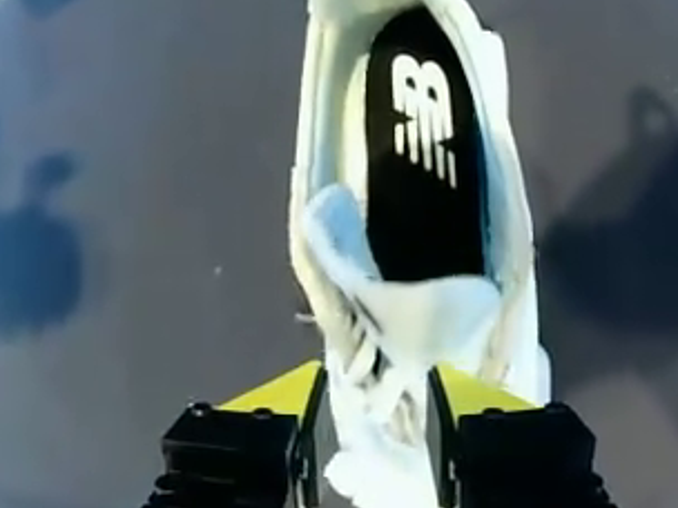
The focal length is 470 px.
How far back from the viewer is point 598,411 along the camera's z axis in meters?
0.222

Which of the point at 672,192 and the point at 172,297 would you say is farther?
the point at 172,297

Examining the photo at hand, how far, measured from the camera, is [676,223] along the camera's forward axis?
203 millimetres

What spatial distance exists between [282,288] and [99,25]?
25.1cm

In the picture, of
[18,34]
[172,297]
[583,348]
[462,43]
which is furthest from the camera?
[18,34]

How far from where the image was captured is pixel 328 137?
18.2cm

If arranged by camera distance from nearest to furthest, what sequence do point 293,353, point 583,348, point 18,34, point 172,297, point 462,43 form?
point 462,43 < point 583,348 < point 293,353 < point 172,297 < point 18,34

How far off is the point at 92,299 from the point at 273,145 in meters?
0.182

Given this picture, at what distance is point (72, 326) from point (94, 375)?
0.041m

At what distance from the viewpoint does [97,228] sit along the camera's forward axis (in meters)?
0.309

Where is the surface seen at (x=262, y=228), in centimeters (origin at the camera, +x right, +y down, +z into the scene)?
(-4.4, -1.4, 27.0)

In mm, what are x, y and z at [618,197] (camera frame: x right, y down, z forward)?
(144, -26, 212)

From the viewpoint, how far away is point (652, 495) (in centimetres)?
21.4

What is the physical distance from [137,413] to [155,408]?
0.020 m

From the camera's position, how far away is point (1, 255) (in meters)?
0.352

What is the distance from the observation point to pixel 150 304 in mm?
298

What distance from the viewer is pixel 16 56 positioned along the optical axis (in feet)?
1.111

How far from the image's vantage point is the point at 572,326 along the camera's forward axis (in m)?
0.224

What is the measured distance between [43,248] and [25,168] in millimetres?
72

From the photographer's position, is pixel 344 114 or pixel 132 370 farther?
pixel 132 370

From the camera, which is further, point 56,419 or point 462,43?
point 56,419

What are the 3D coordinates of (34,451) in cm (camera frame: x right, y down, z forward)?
(-29.6, 20.2, 36.1)

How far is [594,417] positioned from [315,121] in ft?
0.697
